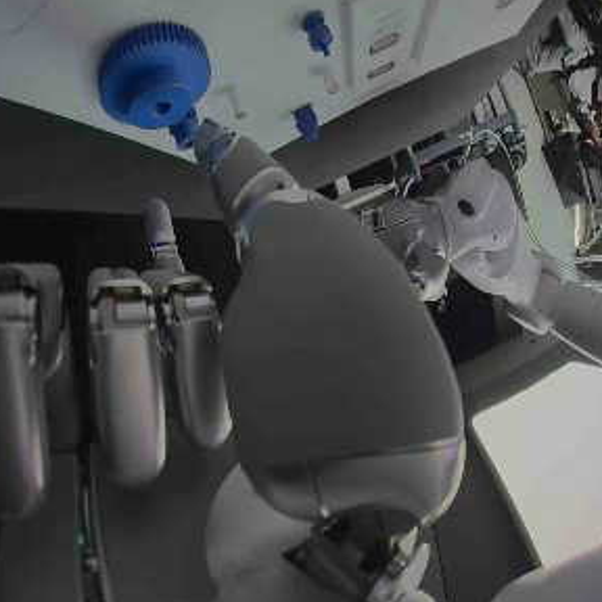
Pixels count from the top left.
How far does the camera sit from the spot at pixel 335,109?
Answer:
267 millimetres
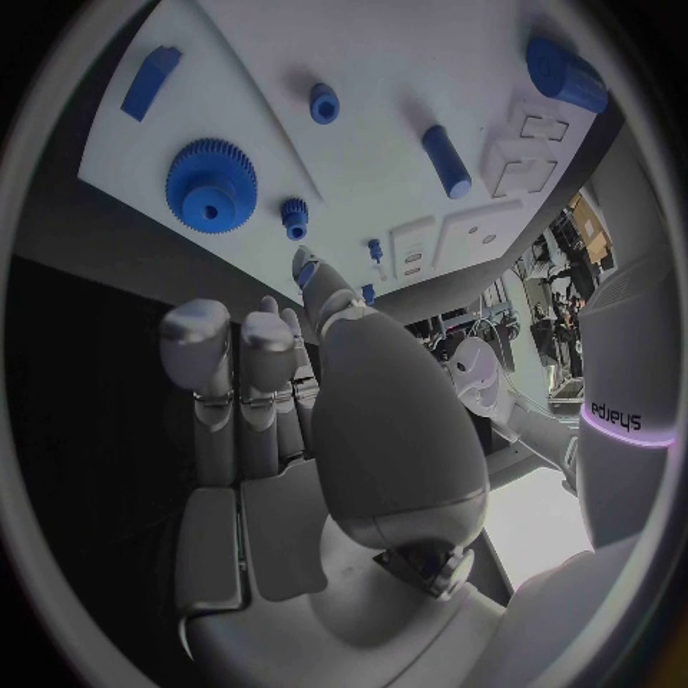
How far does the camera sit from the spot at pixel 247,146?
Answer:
82 millimetres
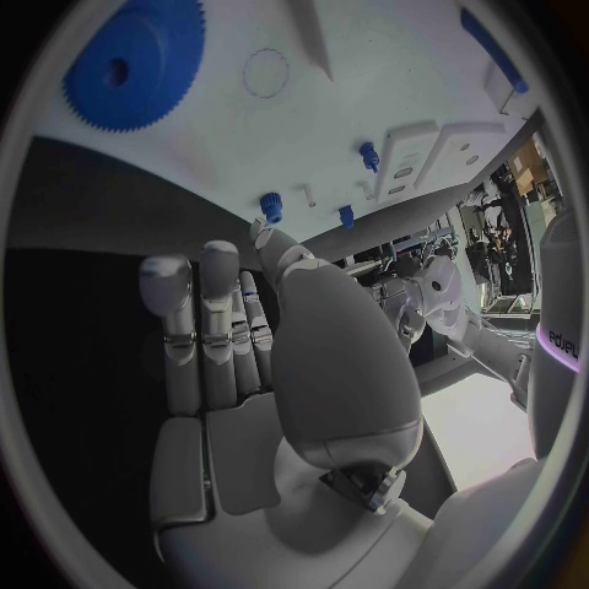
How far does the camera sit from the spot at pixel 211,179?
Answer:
105 millimetres
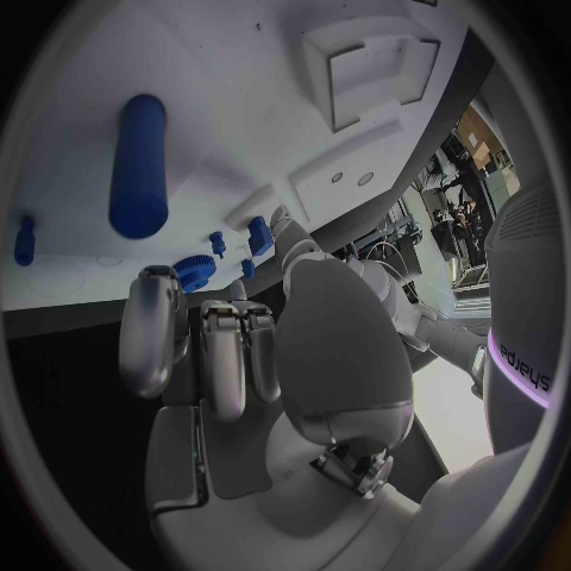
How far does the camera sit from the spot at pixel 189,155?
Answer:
60 millimetres
